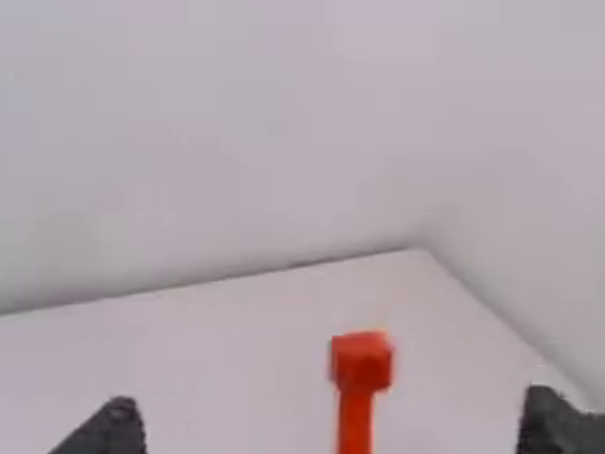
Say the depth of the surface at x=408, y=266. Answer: 101.3 centimetres.
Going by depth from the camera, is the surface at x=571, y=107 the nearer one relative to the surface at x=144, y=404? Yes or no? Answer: No.
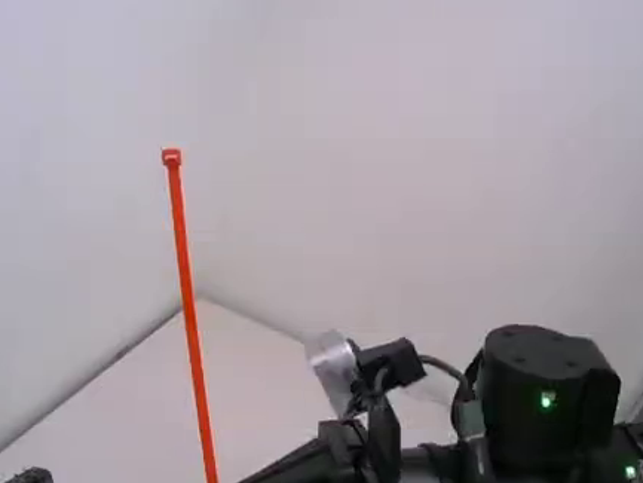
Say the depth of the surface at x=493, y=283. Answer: 95.2 centimetres.
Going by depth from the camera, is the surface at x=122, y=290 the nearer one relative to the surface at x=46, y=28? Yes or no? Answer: No.
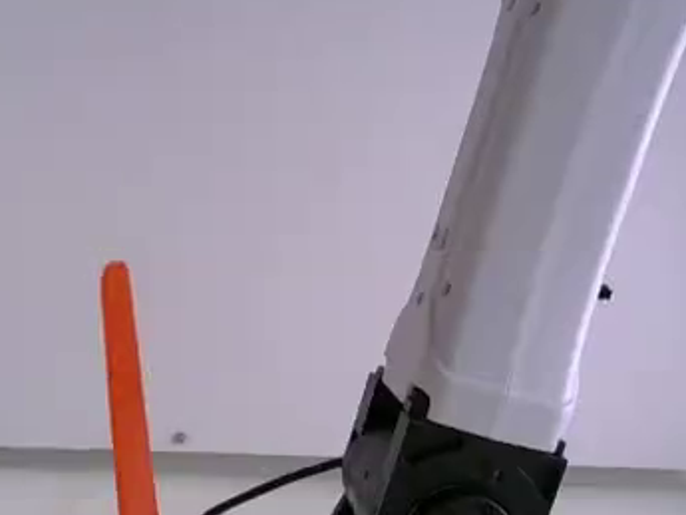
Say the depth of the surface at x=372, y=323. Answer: 88.5 centimetres.
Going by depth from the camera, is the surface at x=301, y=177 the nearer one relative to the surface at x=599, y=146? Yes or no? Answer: No.
